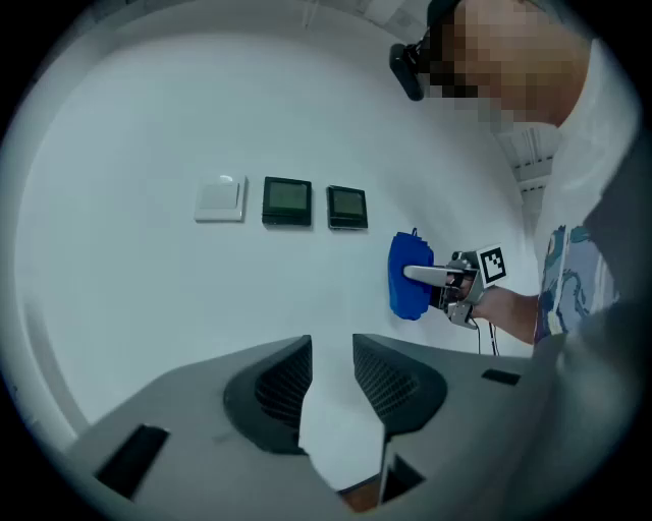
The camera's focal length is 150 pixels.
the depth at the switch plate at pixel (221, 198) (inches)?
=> It's 8.1 in away.
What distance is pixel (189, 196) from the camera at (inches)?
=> Pixel (189, 196) sits about 7.3 in away.
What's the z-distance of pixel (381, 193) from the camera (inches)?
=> Pixel (381, 193) sits about 13.4 in away.
